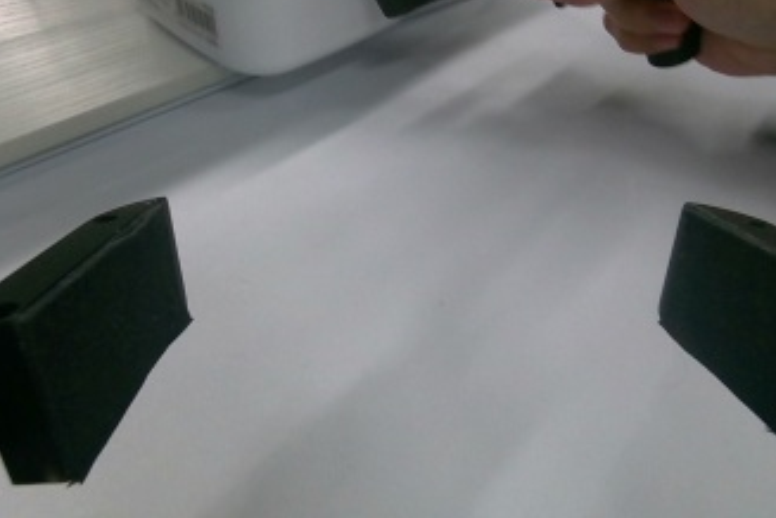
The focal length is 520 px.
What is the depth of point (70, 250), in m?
0.072
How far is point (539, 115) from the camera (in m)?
0.262
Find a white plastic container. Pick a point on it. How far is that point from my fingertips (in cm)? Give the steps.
Where the fingertips would meet: pixel (433, 242), depth ≈ 11.2 cm
White plastic container: pixel (266, 5), depth ≈ 19.7 cm
Ahead = object depth − fingertip depth = 19.7 − 11.2 = 8.5 cm
Right of the fingertips ≈ -5.6 cm
Down from the fingertips ≈ -8.9 cm
Straight-line distance = √(ahead² + right² + down²) = √(8.5² + (-5.6)² + (-8.9)²) = 13.5 cm
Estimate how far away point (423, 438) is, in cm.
14.9
